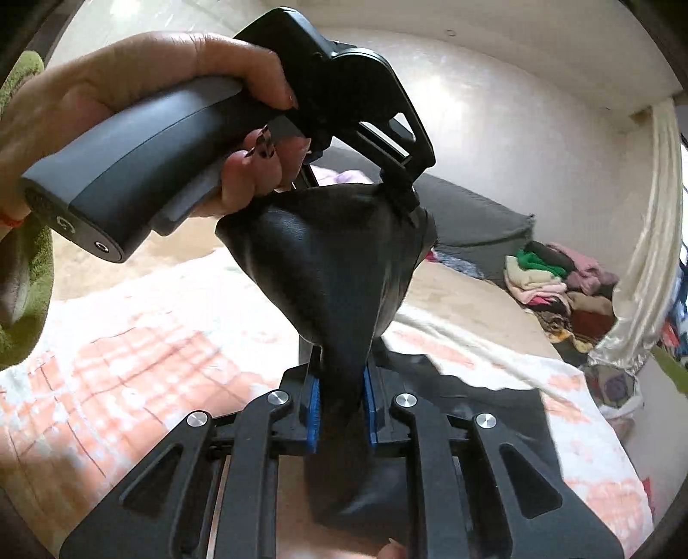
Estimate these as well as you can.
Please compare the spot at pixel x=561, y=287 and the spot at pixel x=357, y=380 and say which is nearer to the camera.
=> The spot at pixel x=357, y=380
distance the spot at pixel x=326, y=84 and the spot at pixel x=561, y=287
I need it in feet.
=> 5.8 feet
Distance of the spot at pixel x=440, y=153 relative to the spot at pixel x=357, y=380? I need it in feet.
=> 7.6 feet
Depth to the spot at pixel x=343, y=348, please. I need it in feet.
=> 0.3 feet
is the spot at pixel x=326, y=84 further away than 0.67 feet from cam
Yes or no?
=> No
